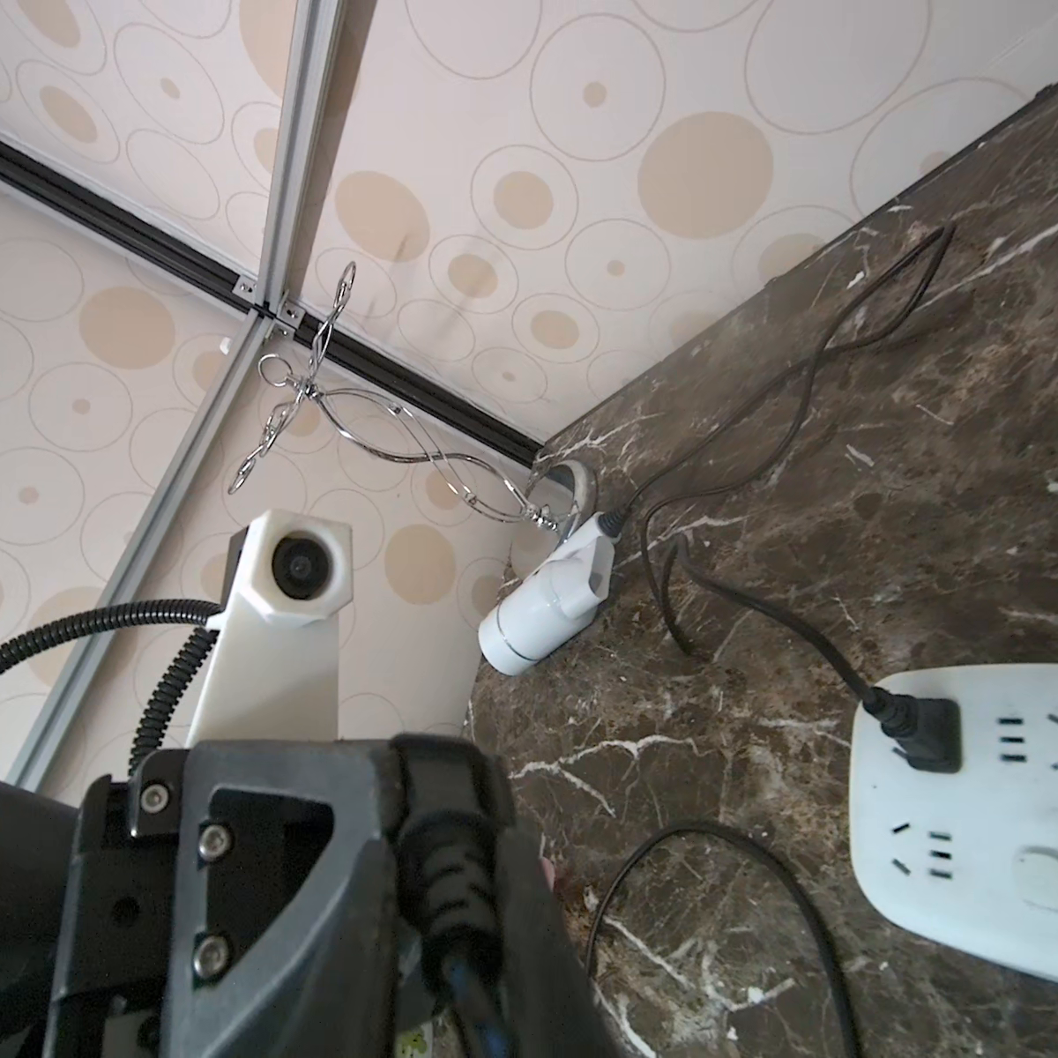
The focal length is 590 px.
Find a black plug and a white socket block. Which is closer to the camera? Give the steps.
Black plug: at (919, 721), depth ≈ 23.2 cm
White socket block: at (1030, 857), depth ≈ 20.1 cm
Compare the depths: 20.1 < 23.2
Answer: white socket block
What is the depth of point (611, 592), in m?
0.546
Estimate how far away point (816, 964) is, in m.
0.277
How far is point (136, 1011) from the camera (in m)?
0.137
